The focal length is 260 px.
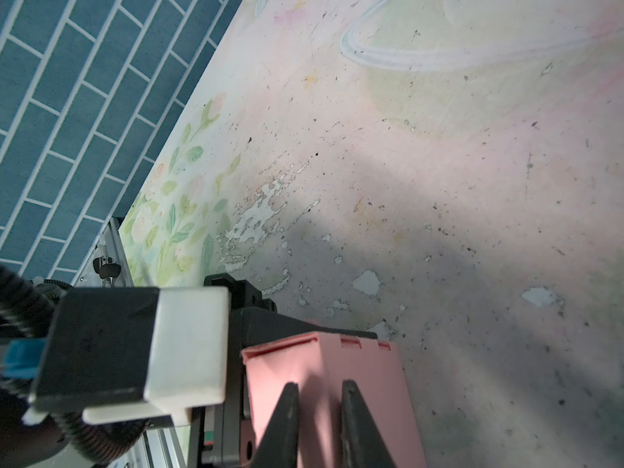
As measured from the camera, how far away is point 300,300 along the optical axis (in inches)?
9.09

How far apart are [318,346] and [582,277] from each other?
0.145m

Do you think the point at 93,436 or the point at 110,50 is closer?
the point at 93,436

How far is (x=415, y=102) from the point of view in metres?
0.221

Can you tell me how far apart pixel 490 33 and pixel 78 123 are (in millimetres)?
601

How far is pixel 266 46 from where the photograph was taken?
0.389 m

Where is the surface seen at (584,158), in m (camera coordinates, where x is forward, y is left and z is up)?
(0.147, -0.154, 0.040)

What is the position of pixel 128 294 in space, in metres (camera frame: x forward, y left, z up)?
(0.079, 0.055, -0.017)

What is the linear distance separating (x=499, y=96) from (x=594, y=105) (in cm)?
4.9

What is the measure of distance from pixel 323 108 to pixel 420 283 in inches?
7.78

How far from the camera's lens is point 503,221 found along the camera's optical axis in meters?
0.160

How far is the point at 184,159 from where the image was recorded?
446mm

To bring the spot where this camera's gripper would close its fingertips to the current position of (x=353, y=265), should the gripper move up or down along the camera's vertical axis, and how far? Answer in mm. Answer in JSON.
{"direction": "up", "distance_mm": 30}

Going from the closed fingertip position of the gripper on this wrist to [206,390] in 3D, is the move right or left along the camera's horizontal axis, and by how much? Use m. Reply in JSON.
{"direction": "left", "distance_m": 0.031}

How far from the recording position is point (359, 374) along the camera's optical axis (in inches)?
4.30

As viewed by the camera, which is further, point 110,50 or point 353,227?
point 110,50

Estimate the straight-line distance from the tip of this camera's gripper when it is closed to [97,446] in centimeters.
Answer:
9.7

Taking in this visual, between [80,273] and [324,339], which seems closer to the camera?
[324,339]

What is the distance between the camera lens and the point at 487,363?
14.5 centimetres

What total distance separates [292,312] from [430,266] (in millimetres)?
121

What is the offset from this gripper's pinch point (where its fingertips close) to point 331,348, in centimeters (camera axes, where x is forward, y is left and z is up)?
(0.5, -0.7, 1.4)

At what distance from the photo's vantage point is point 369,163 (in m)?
0.230

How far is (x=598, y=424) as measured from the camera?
11.5 cm

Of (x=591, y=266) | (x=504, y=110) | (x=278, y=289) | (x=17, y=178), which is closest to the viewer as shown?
(x=591, y=266)

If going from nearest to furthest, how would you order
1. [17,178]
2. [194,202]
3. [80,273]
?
[194,202]
[17,178]
[80,273]

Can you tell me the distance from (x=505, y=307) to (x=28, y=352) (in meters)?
0.208

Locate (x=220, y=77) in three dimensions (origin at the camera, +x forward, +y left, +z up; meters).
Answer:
(0.452, 0.151, 0.243)
